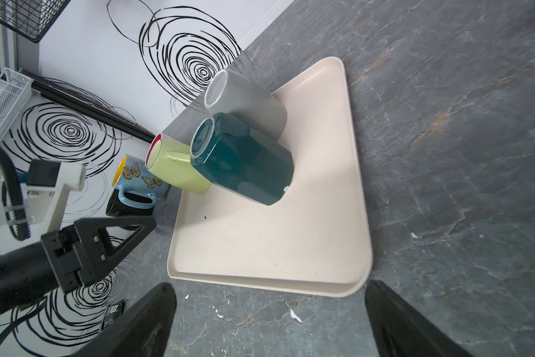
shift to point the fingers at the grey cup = left by 0.046 metres, up by 0.062 metres
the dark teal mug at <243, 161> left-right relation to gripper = left
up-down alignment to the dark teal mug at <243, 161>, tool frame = up by 0.005 metres
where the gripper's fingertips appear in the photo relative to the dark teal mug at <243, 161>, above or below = below
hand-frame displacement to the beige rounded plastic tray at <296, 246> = right by 0.029 metres, down by 0.077 metres, forward by 0.107 metres
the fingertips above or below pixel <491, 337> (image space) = above
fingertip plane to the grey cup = 0.202 metres
